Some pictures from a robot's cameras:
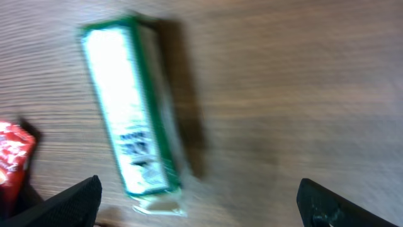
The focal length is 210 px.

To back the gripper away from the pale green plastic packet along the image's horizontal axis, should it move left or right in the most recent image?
Right

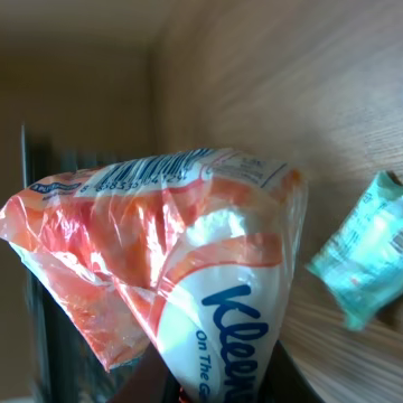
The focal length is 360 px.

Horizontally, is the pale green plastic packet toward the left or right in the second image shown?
Right

